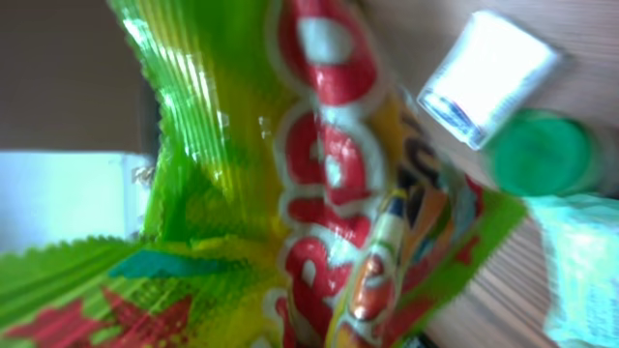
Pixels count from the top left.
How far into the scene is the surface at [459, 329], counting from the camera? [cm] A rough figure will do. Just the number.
37
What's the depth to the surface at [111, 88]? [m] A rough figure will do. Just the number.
0.75
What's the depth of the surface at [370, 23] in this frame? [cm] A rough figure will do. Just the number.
46
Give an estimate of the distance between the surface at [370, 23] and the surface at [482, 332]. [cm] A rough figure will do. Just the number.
43
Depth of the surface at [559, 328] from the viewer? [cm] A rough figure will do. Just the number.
27
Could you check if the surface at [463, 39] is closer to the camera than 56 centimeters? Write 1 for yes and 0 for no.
1
